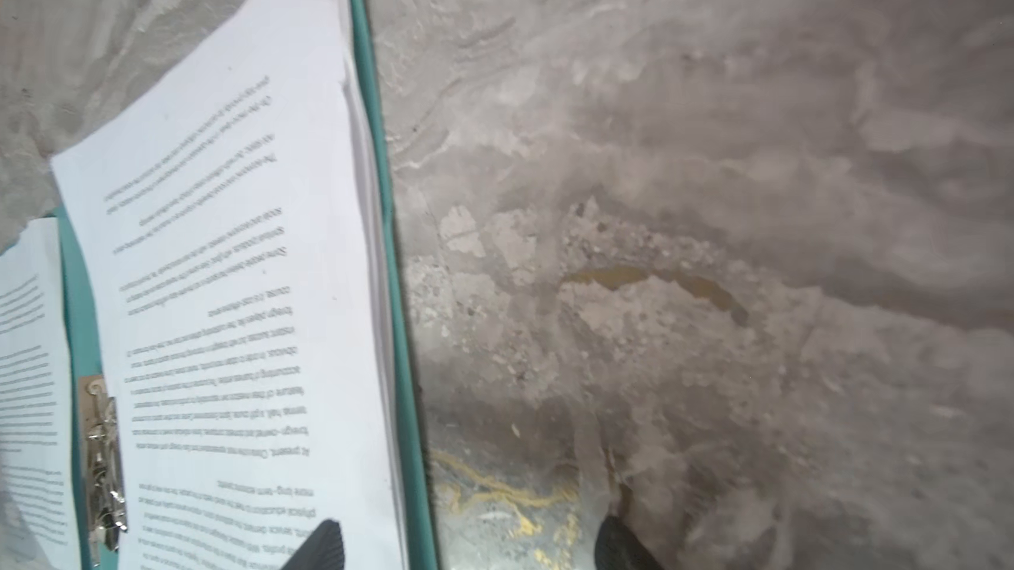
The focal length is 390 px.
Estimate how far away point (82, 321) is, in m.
0.235
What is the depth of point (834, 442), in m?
0.076
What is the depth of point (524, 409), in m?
0.106
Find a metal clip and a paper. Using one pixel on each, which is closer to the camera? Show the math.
Metal clip: pixel (106, 505), depth ≈ 22.4 cm
Paper: pixel (16, 309), depth ≈ 30.0 cm
Compare the depths: 22.4 < 30.0
Answer: metal clip
